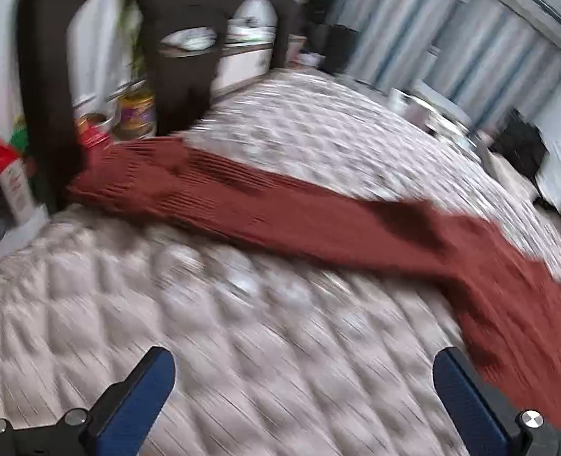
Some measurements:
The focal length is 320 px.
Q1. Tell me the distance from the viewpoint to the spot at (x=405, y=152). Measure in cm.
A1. Approximately 43.4 cm.

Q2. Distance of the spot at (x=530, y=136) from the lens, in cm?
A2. Approximately 239.6 cm.

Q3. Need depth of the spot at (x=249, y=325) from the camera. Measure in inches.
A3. Approximately 6.5 in.

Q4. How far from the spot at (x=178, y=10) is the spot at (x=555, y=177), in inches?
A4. Approximately 137.7 in.

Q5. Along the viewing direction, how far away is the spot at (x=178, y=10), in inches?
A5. Approximately 9.9 in.

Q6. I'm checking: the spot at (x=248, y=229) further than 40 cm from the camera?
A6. No.

